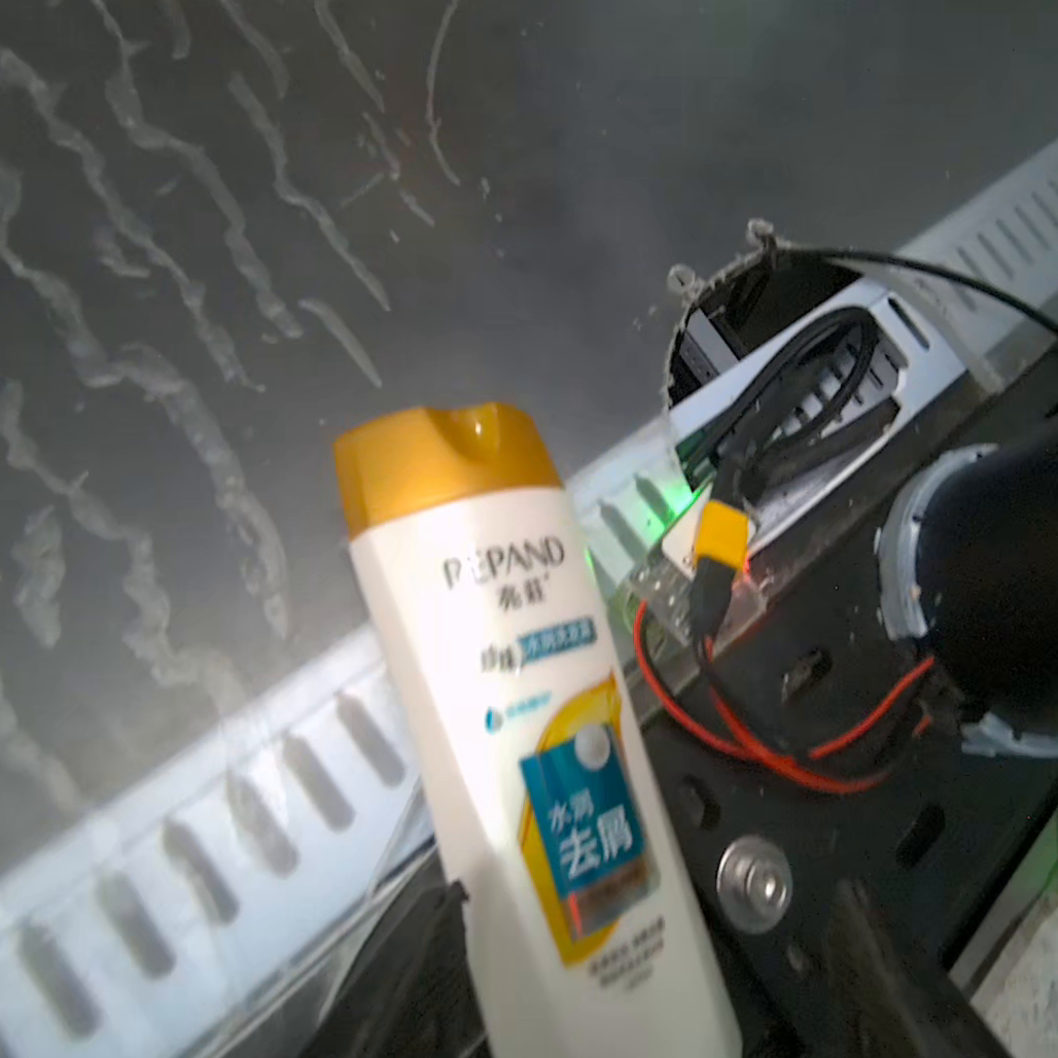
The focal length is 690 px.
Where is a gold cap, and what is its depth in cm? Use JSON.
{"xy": [426, 458], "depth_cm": 11.6}
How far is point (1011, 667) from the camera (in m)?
0.139
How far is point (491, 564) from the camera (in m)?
0.114
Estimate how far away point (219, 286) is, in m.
0.155
